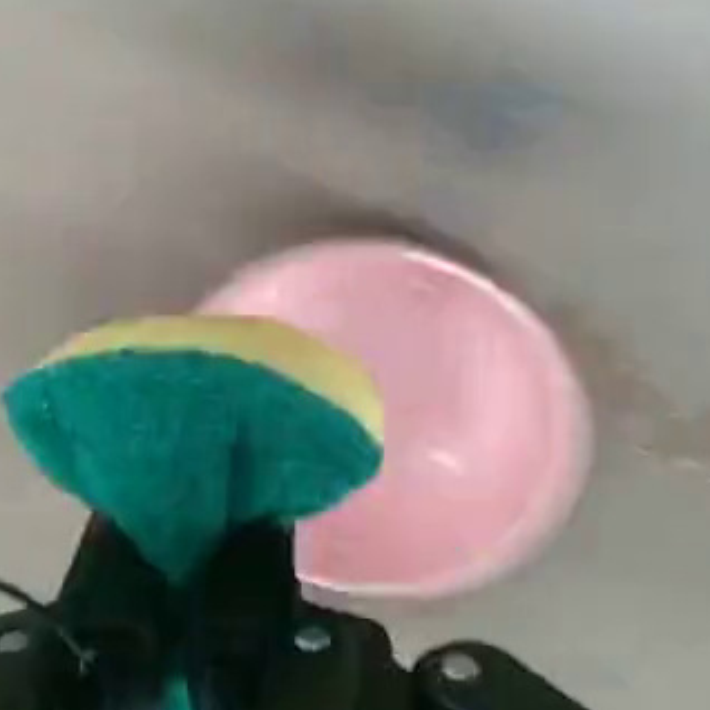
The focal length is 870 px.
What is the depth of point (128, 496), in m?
0.131
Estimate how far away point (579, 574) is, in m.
0.360
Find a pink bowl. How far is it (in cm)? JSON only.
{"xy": [481, 474], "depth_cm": 32.4}
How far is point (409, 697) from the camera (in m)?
0.100
